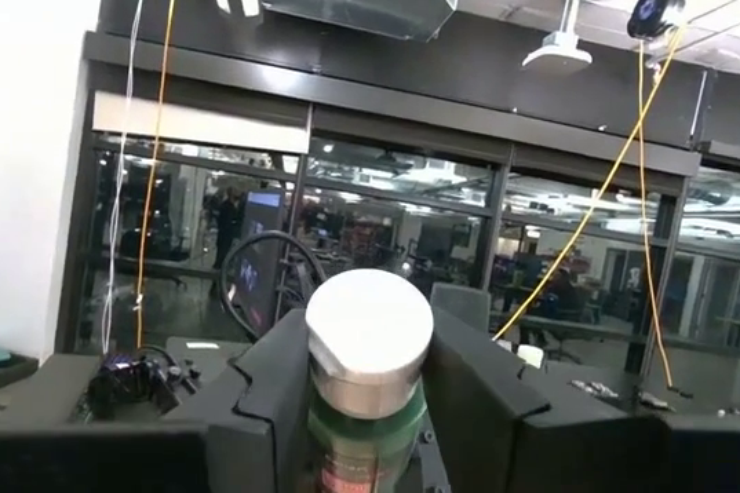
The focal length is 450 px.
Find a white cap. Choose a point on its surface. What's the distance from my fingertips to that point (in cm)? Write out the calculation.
Where the fingertips would meet: pixel (371, 326), depth ≈ 10.9 cm
White cap: pixel (370, 324), depth ≈ 9.3 cm
Ahead = object depth - fingertip depth = 9.3 - 10.9 = -1.6 cm
Right of the fingertips ≈ -0.2 cm
Down from the fingertips ≈ -0.3 cm
Straight-line distance = √(ahead² + right² + down²) = √((-1.6)² + (-0.2)² + (-0.3)²) = 1.6 cm
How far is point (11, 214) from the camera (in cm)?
308.8
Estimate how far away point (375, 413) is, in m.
0.095
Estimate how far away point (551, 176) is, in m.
3.614
